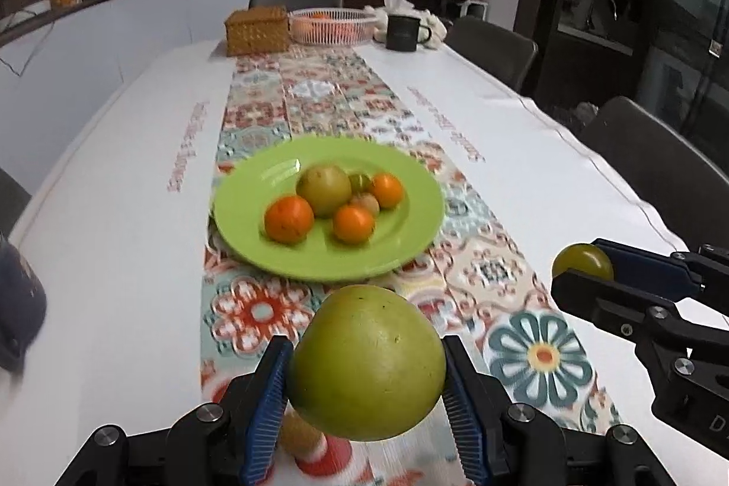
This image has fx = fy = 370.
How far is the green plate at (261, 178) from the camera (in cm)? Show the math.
Real size ≈ 21.5 cm
Edge pixels: (213, 209), (443, 209)
Apparent size = 443 - 213 = 230 px
Depth = focal length × real size / apparent size = 370 × 21.5 / 230 = 34.6 cm
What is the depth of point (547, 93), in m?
1.877
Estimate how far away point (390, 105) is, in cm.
56.3
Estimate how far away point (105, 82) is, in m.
1.280
